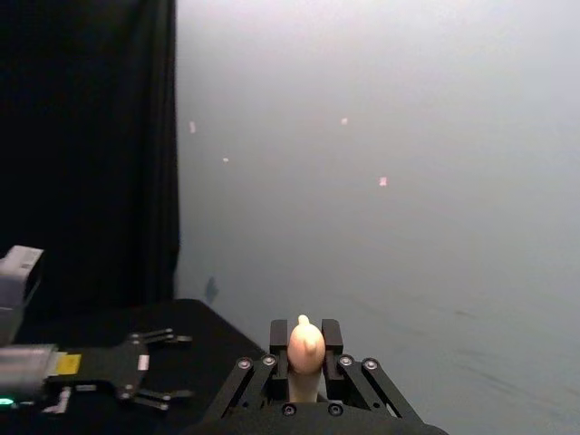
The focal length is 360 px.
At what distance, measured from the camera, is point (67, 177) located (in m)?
0.88

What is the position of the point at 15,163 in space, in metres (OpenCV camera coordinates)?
(-0.624, -0.124, 0.810)

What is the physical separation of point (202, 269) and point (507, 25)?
31.23 inches

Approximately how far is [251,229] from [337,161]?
268 millimetres

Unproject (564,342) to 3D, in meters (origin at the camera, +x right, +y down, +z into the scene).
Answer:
(0.255, 0.115, 0.327)

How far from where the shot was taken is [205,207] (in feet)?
2.93

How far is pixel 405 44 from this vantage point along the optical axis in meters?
0.44

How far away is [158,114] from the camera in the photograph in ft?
3.20

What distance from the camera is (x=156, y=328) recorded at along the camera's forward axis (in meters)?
0.77

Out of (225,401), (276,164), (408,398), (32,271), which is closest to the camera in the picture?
(225,401)

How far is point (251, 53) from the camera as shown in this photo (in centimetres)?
70.6

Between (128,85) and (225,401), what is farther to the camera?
(128,85)

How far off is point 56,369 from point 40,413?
215mm

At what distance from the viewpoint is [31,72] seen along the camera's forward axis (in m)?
0.81

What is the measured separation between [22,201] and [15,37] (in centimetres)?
36.4

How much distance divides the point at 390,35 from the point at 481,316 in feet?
1.18

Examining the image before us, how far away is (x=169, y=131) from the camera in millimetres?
994

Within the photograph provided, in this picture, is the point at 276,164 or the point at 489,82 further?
the point at 276,164

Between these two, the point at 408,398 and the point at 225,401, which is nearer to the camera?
the point at 225,401

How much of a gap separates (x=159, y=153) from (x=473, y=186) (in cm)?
82.6

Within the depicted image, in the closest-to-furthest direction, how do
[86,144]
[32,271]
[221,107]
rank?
[32,271], [221,107], [86,144]

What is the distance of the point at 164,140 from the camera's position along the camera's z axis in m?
0.99

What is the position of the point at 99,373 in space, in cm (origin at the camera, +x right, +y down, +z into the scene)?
(-20.4, 16.9, 38.1)
